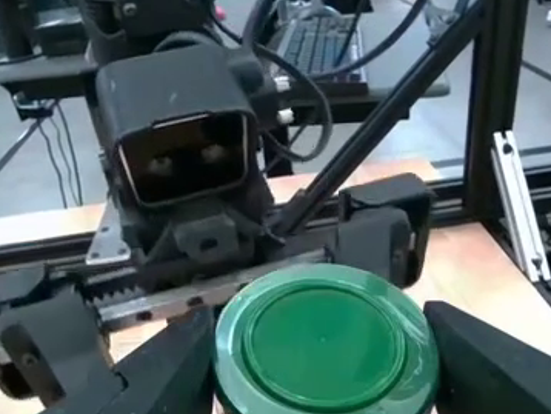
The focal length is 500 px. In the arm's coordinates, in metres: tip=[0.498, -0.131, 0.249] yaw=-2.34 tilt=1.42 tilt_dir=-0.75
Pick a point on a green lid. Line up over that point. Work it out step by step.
Green lid: at (322, 354)
Spot straight below the gripper: (314, 319)
Gap right in the image ~ 0.000 m
Gap up in the image ~ -0.020 m
Image right, in the arm's axes = (cos(yaw), sin(yaw)) = (cos(-2.34), sin(-2.34)) = (-0.696, -0.718)
Image up, in the arm's axes = (-sin(yaw), cos(yaw)) = (0.718, -0.696)
Move = gap right * image right + gap up * image up = 0.000 * (-0.696, -0.718) + (-0.020) * (0.718, -0.696) = (-0.014, 0.014) m
New position = tip + move = (0.498, -0.131) + (-0.014, 0.014) = (0.484, -0.117) m
Distance to move = sqrt((-0.014)**2 + 0.014**2) = 0.01980 m
Lined up before the move (within 0.02 m)? 0.01980 < 0.02, so yes
